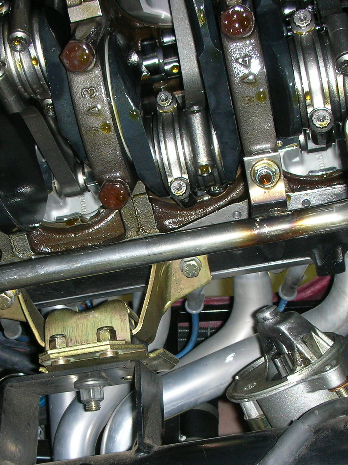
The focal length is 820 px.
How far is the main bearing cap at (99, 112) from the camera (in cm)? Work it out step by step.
Opposite edges: (79, 21), (119, 208)
True size ≈ 14.1 cm
Size in pixels = sqrt((119 - 79)^2 + (208 - 21)^2) = 191 px
Depth = focal length * true size / size in pixels = 820 * 14.1 / 191 = 60.5 cm
